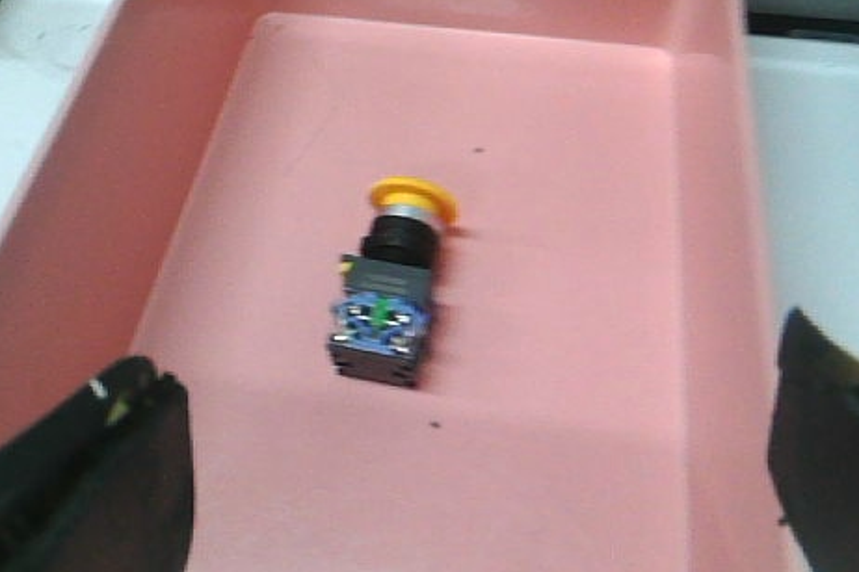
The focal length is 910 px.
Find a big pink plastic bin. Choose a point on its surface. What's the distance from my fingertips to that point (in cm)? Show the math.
Where the fingertips would meet: at (478, 417), depth ≈ 11.7 cm
Big pink plastic bin: at (335, 21), depth ≈ 48.0 cm
Ahead = object depth - fingertip depth = 48.0 - 11.7 = 36.3 cm
Right of the fingertips ≈ -6.6 cm
Down from the fingertips ≈ -10.8 cm
Distance = √(ahead² + right² + down²) = √(36.3² + (-6.6)² + (-10.8)²) = 38.4 cm
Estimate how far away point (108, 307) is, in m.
0.349
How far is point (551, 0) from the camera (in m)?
0.451
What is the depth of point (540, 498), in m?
0.329
